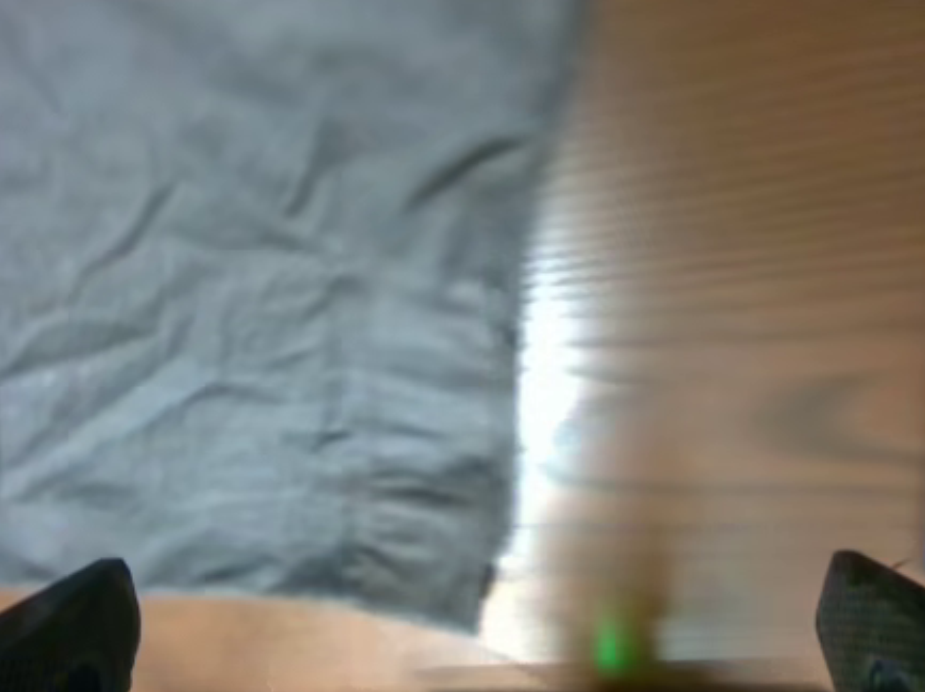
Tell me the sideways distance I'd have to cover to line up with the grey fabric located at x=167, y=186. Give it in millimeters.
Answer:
95 left
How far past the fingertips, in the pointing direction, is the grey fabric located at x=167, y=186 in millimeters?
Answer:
144
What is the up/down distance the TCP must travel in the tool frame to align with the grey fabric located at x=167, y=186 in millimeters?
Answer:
31 up
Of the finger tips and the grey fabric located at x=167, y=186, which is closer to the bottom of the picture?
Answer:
the finger tips
